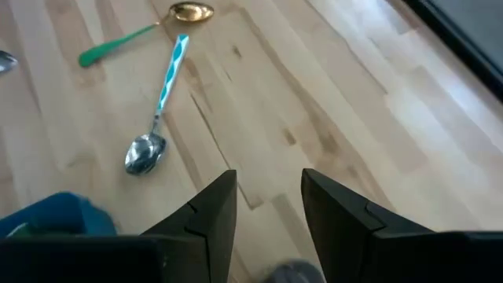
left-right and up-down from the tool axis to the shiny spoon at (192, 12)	9.5 cm to the left / 10.0 cm up
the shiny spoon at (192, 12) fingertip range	34.3 cm
